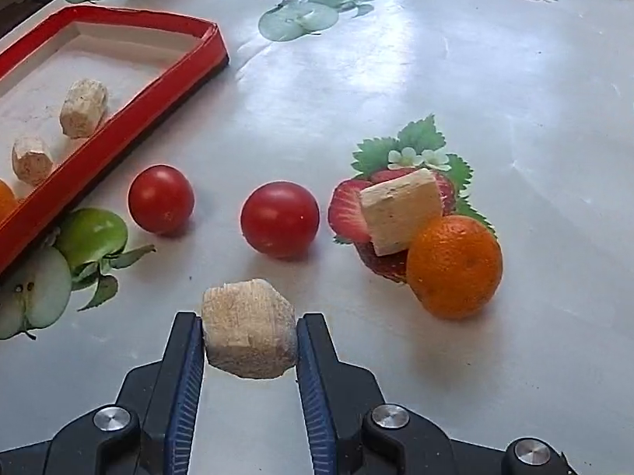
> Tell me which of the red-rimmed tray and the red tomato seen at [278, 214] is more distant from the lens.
red-rimmed tray
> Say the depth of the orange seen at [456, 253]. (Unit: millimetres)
150
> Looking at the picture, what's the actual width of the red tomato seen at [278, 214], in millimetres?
31
